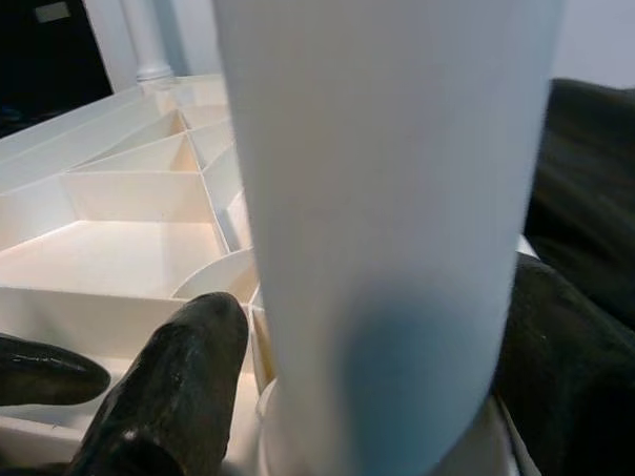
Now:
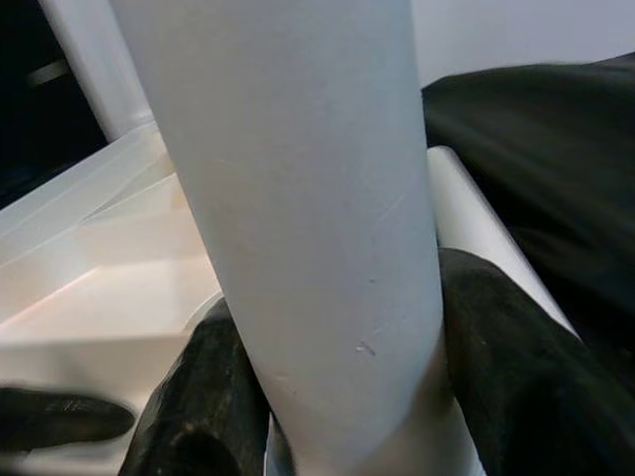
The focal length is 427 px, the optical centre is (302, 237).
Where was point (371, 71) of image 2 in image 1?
out of view
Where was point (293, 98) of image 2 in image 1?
out of view
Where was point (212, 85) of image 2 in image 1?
out of view
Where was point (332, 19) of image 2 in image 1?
out of view
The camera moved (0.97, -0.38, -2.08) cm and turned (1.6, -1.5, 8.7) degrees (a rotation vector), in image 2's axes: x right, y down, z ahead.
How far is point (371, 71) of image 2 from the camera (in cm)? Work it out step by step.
In image 1: out of view, so can't triangulate
Depth ~ 5.2 cm
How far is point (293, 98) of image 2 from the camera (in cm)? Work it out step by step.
In image 1: out of view, so can't triangulate
Depth ~ 5.0 cm
